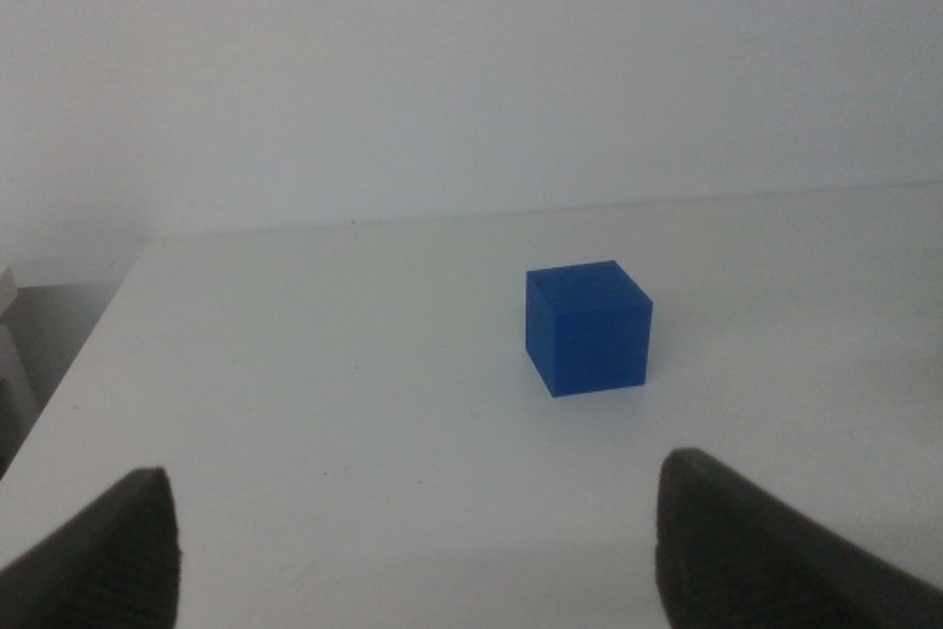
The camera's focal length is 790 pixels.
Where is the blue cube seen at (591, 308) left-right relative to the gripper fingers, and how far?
9.2 cm right

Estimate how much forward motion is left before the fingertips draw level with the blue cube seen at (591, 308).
26.7 cm

